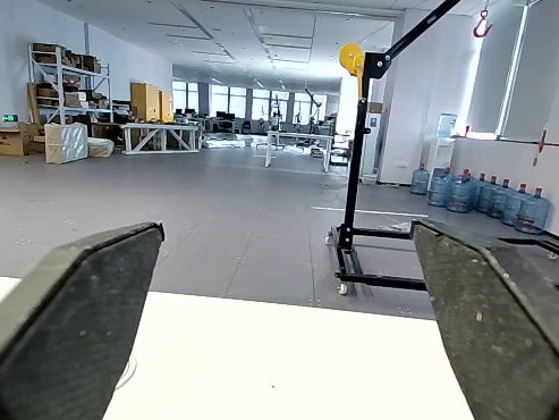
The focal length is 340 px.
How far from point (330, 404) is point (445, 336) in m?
0.229

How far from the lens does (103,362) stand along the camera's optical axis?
70 millimetres

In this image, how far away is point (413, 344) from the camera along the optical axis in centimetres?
35.6

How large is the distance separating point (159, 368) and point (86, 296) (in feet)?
0.891

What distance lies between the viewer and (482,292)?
0.225 ft

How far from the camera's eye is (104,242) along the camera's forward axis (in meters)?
0.073

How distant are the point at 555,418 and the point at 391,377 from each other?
292 mm

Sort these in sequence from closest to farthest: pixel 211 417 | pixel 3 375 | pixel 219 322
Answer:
pixel 3 375 < pixel 211 417 < pixel 219 322

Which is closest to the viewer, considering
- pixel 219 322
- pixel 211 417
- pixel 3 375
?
pixel 3 375

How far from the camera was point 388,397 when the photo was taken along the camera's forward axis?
0.285m

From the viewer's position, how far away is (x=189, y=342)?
336mm

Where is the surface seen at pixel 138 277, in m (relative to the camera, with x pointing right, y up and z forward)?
(-0.035, -0.017, 0.085)

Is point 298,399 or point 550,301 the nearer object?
point 550,301

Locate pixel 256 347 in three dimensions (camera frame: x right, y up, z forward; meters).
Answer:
(-0.022, -0.134, 0.333)

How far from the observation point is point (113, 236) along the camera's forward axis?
0.076 m

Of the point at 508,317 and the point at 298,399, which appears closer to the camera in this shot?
the point at 508,317

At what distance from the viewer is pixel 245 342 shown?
342 millimetres

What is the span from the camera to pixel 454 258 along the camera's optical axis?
0.079m

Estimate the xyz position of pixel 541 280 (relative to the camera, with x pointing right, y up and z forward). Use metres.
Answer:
(0.047, -0.013, 0.062)

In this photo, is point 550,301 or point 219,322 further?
point 219,322

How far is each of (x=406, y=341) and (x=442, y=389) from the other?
0.067 meters

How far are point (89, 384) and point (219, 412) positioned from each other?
22.9cm
